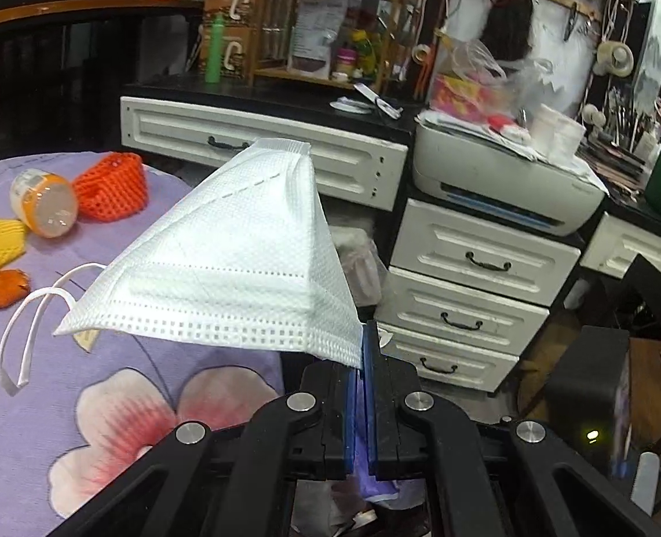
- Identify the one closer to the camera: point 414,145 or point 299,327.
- The nearer to the camera, of point 414,145 and point 299,327, is point 299,327.
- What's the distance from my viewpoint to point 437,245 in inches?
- The distance between the lens and point 437,245 is 30 in.
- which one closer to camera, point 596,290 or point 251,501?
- In the comparison between point 596,290 and point 251,501, the closer to the camera is point 251,501.
